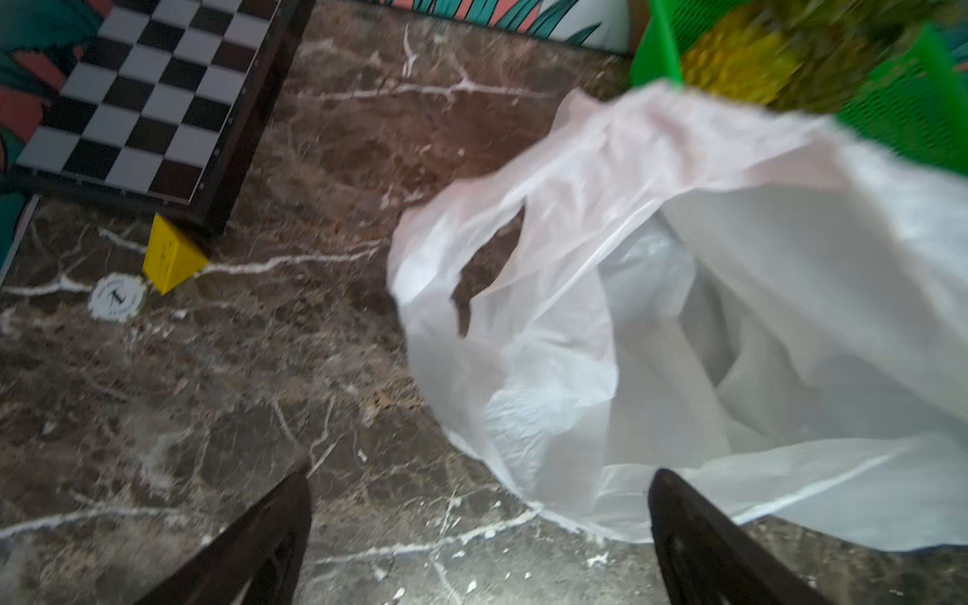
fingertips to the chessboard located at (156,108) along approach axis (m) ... 0.27
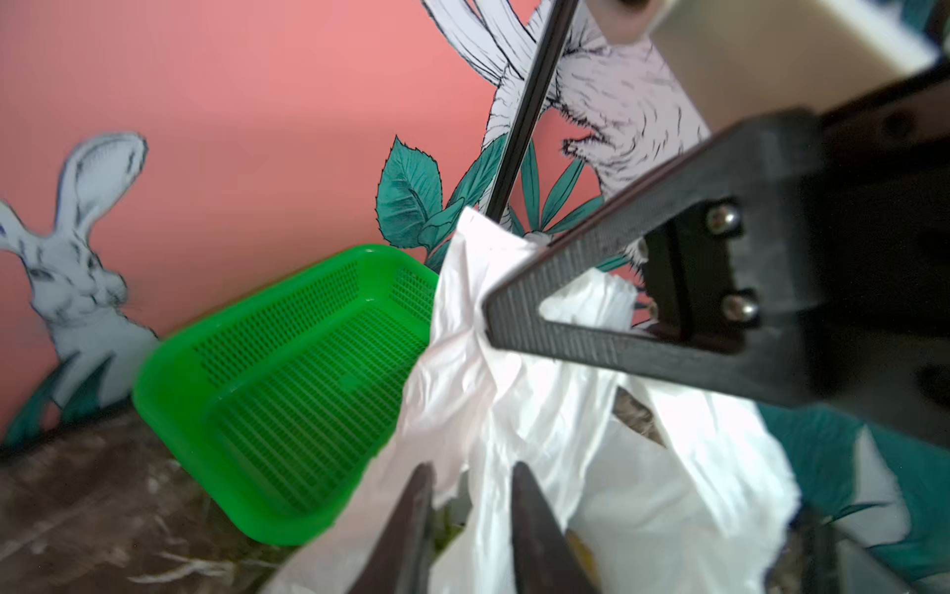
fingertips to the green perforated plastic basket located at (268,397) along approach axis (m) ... 0.27
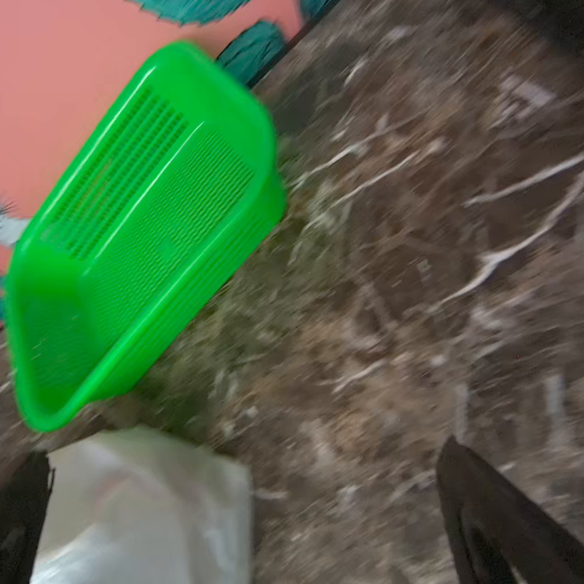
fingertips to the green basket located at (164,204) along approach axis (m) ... 0.42
